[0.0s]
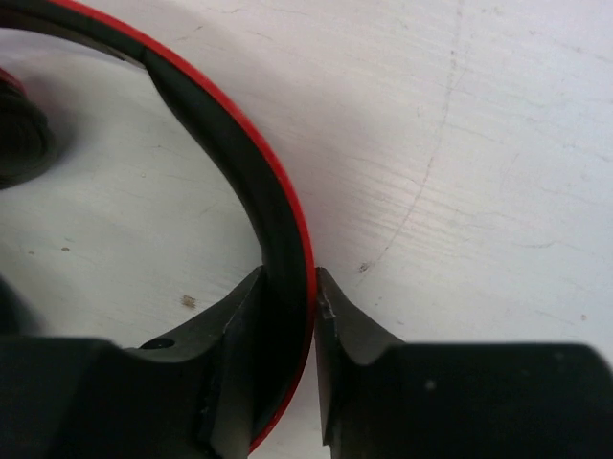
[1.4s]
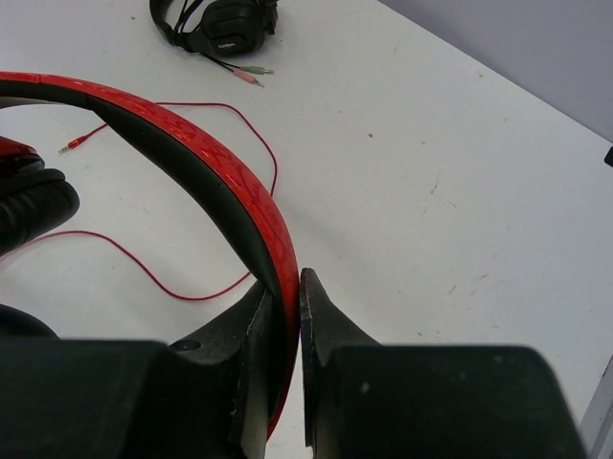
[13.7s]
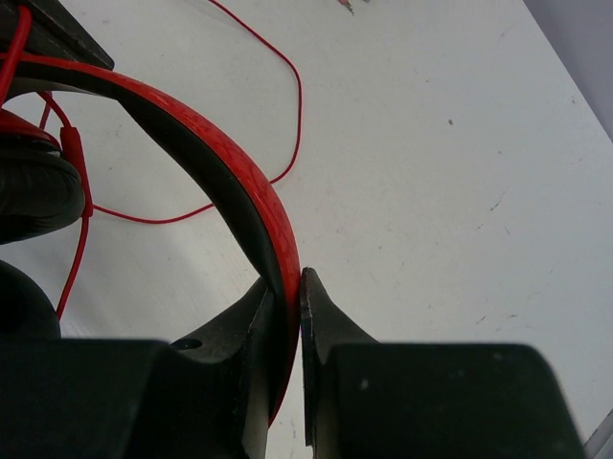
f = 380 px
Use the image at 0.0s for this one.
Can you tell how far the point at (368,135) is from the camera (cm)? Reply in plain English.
I'd estimate 14.3 centimetres.
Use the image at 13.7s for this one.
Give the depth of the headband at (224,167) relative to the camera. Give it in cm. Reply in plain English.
It's 11.5 centimetres away.
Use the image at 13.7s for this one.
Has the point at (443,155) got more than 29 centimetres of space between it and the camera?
Yes
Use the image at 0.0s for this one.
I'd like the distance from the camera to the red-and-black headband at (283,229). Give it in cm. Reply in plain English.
Depth: 13.2 centimetres.
